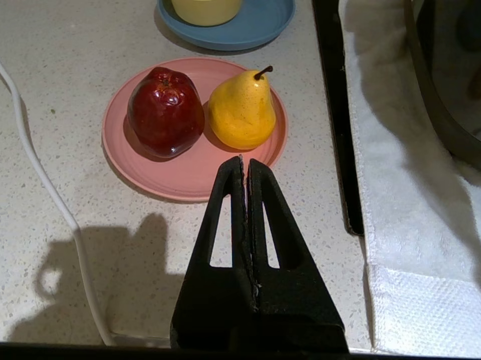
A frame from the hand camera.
Question: How far should the jaws open to grab the red apple?
Answer: 69mm.

Question: Before I do anything, I need to know how wide the yellow pear is.
Answer: 63mm.

Question: Along the viewing direction, how far away is the pink plate?
Answer: 343mm.

Question: What distance separates the yellow pear from the camera?
Answer: 302mm.

